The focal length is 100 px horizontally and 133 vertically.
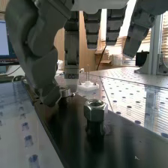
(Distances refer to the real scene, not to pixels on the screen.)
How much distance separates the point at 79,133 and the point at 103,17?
12.607 feet

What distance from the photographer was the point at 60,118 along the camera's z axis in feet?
0.353

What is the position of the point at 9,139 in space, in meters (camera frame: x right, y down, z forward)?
(-0.069, 0.038, 0.093)

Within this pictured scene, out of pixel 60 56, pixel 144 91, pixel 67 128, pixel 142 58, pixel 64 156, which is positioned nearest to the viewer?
pixel 64 156

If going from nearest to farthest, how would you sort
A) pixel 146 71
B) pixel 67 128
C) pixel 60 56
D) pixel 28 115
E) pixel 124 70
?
pixel 67 128 < pixel 28 115 < pixel 146 71 < pixel 124 70 < pixel 60 56

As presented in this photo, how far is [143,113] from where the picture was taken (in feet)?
0.410

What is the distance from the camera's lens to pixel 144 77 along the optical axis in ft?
1.140

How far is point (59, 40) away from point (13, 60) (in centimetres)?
187.9

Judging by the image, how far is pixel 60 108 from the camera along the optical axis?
128mm

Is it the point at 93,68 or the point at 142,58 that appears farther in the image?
the point at 93,68

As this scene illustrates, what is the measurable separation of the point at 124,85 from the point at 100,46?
11.348 feet

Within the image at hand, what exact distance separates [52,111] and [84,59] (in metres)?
3.108

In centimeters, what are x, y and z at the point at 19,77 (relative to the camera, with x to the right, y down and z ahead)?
(-40.5, -2.8, 63.3)

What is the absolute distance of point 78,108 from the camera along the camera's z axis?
0.416 feet

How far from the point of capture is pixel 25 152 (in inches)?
3.11

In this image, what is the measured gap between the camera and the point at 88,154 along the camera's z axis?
67 millimetres

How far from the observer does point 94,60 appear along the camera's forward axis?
3.467m

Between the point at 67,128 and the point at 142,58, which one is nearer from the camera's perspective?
the point at 67,128

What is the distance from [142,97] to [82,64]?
3005 mm

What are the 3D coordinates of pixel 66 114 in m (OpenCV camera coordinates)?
(-0.021, 0.026, 0.115)

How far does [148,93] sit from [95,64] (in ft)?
10.908

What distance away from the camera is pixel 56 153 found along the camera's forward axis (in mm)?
77
